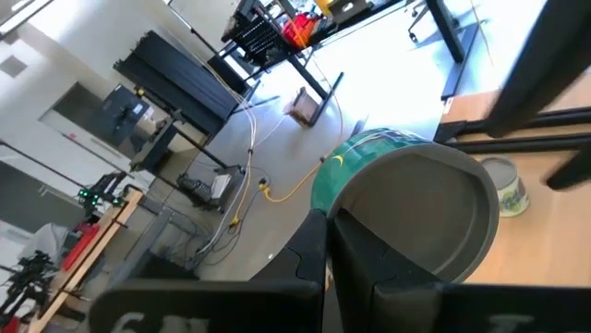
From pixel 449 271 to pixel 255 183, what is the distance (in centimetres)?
298.8

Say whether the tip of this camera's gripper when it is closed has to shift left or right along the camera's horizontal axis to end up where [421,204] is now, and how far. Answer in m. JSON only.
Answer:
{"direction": "right", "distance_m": 0.041}

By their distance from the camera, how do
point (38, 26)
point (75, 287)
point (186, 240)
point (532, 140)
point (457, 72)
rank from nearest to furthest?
point (532, 140) → point (457, 72) → point (75, 287) → point (186, 240) → point (38, 26)

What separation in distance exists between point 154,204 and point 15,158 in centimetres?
227.2

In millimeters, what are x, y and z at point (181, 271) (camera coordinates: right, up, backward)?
(-1021, -893, -2602)

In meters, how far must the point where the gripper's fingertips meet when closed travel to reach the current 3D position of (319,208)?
0.005

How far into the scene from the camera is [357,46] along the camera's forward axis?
135.14 inches

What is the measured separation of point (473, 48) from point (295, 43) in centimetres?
125.5

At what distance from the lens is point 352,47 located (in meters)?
3.536

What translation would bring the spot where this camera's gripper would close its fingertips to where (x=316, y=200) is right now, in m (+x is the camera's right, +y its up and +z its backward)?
(-0.003, 0.007, -0.007)

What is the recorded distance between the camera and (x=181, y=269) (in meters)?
2.605

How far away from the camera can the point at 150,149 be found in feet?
9.319

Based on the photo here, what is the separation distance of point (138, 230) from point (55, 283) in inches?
28.48

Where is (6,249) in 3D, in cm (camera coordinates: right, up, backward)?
(-328.2, -90.0, -333.5)

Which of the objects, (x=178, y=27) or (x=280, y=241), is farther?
(x=178, y=27)

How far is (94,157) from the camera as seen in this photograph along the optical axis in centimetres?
408.7

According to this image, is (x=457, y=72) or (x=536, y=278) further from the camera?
(x=457, y=72)

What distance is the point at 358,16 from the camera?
5.468ft

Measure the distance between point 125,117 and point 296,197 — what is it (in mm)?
1796

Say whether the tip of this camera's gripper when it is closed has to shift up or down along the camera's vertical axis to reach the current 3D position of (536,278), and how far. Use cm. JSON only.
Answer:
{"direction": "down", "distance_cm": 13.3}

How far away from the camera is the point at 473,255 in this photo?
0.393 feet

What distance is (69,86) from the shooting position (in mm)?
3924

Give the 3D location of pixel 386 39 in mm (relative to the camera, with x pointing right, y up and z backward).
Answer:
(912, 1340, -3063)

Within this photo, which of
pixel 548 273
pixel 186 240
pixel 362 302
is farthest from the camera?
pixel 186 240

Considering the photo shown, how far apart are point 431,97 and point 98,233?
291.4 cm

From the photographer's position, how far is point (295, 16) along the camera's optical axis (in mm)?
2265
